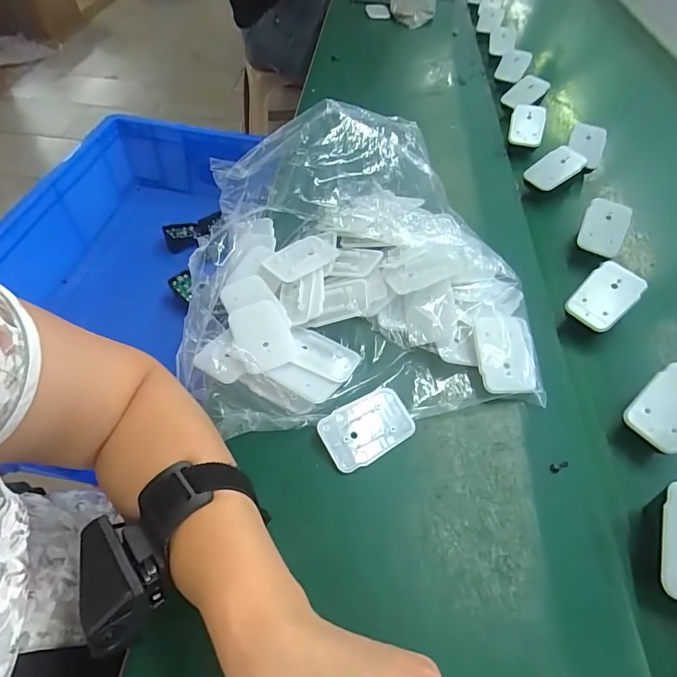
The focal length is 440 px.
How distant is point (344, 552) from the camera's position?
283 millimetres

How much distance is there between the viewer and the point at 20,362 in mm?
209

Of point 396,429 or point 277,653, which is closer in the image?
point 277,653

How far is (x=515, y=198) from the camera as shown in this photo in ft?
1.727

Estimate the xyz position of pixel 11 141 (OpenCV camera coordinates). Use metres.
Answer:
(-1.167, -0.705, 1.572)

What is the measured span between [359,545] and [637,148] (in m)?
1.898

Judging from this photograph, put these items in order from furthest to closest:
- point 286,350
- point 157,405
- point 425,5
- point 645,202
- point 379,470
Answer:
point 645,202
point 425,5
point 286,350
point 379,470
point 157,405

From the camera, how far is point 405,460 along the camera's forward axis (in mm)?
325

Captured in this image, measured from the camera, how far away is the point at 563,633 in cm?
26.2

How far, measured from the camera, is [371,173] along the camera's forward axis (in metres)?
0.421

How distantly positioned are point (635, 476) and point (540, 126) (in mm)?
439

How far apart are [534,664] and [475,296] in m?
0.257

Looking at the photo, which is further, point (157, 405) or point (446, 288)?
point (446, 288)

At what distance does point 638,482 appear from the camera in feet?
1.079

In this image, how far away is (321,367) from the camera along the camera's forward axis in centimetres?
35.9

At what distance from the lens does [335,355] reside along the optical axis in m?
0.371

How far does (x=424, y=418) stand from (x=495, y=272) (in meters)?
0.154

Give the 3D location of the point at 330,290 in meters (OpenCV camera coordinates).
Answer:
(-0.007, -0.044, 0.405)

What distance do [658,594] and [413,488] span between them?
16.7 centimetres

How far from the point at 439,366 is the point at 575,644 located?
0.201 meters

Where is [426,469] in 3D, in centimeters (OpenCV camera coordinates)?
(6.4, 9.5, 32.1)

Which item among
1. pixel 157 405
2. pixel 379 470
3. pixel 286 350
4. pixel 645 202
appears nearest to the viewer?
pixel 157 405

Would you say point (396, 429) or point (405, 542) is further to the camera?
point (396, 429)
